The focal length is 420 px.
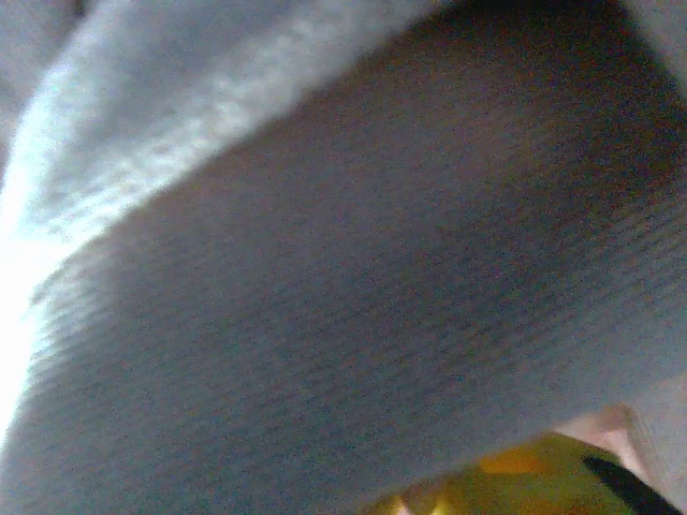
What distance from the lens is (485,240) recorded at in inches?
2.10

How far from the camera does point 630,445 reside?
0.14m

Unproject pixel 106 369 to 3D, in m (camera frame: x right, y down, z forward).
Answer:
(-0.033, 0.016, 0.057)

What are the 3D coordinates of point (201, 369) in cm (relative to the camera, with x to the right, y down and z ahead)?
(-1.9, 1.5, 5.6)

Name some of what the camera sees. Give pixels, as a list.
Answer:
- t-shirt [344,269]

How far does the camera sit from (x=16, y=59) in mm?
96

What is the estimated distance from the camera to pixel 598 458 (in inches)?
2.43

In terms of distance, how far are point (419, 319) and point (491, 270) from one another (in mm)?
11

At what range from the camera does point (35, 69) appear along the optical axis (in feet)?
0.32

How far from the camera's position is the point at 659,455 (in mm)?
139

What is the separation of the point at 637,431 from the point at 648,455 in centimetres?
1.1

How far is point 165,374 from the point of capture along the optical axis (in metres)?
0.06

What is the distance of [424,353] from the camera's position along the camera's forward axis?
53 mm

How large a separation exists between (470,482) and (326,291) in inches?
1.27

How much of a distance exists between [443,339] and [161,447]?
3.9 centimetres
